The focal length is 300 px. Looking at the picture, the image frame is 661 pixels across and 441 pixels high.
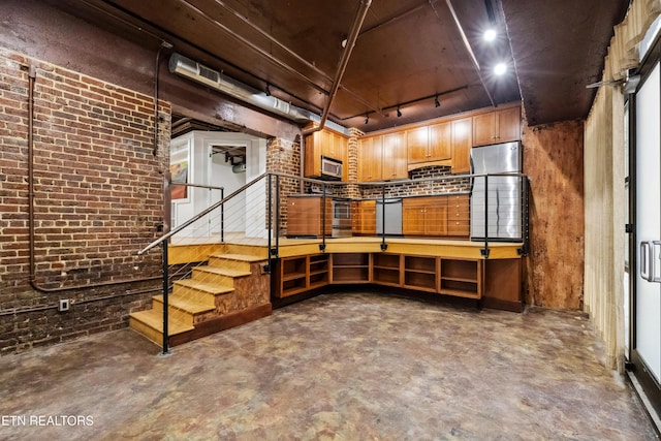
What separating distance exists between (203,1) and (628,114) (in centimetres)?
394

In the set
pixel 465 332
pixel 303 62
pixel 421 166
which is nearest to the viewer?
pixel 465 332

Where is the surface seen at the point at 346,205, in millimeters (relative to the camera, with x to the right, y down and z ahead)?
(352, -341, 6500)

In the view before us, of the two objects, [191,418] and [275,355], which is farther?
[275,355]

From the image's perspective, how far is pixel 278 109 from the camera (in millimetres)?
4992

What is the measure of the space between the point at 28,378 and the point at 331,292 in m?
3.68

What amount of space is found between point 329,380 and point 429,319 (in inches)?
75.1

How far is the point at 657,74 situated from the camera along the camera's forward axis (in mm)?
1823

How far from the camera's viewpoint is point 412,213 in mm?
5895

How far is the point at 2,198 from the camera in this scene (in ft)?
8.86

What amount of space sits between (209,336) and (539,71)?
414cm

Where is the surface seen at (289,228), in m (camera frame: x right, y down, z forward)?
(-0.69, 0.14, 5.01)

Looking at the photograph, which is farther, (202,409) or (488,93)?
(488,93)

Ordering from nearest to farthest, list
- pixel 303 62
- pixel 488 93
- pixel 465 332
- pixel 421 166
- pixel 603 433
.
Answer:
1. pixel 603 433
2. pixel 465 332
3. pixel 303 62
4. pixel 488 93
5. pixel 421 166

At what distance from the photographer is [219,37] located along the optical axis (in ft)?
11.9

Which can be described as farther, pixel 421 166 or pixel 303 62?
pixel 421 166

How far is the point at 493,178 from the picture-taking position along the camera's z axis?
4742 millimetres

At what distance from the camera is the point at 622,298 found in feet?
7.23

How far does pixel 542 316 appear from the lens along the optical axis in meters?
3.81

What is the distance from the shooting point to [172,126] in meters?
6.30

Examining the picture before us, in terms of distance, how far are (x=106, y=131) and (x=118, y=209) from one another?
0.88 meters

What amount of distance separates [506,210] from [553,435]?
3.53 m

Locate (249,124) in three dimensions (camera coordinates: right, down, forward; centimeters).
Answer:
(-138, -163, 502)
